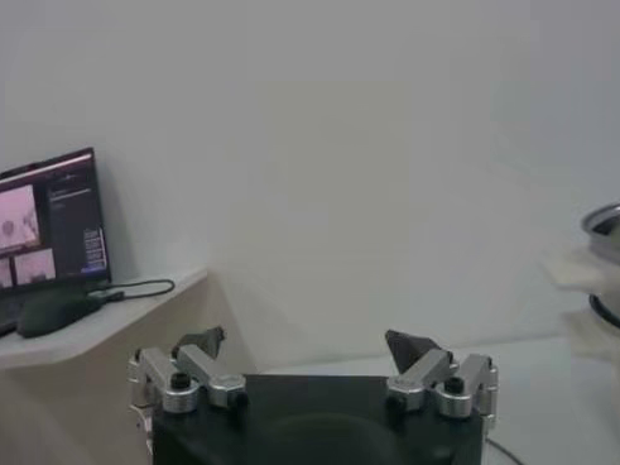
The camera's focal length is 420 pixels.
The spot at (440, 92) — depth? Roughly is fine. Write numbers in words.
Sixty-four centimetres.
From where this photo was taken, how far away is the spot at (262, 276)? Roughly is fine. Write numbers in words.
Seventy-four centimetres.
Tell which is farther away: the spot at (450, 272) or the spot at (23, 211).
The spot at (23, 211).
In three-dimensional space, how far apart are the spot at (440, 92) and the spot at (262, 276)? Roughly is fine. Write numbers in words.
Forty-two centimetres.
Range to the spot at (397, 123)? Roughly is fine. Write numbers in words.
Sixty-six centimetres.
